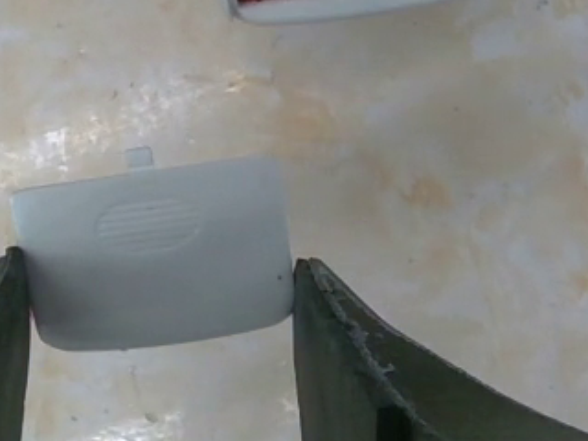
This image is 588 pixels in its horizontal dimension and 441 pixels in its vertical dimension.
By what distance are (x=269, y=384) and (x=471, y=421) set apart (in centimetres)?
20.6

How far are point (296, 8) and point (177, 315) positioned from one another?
0.06 m

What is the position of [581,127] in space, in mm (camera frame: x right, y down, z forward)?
(94, -31, 277)

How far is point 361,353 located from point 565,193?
197 mm

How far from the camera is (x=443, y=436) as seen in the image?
0.08 m

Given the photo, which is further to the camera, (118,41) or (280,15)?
(118,41)

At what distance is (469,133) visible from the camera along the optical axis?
27.6 centimetres

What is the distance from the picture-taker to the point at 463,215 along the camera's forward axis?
0.914 feet

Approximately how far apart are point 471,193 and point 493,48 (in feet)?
0.16

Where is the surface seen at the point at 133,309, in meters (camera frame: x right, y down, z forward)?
(-0.031, 0.017, 0.153)

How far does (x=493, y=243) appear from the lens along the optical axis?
0.28 meters

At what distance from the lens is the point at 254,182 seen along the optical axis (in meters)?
0.14

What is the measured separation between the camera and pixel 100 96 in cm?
26.9

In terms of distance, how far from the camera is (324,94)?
0.27 m

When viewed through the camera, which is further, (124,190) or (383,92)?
(383,92)

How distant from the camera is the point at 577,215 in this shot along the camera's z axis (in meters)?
0.28

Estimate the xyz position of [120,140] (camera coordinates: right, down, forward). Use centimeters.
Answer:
(-6.1, -2.8, 27.1)

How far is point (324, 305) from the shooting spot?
0.399ft

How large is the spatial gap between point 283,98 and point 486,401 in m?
0.19

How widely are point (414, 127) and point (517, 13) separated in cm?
5.0
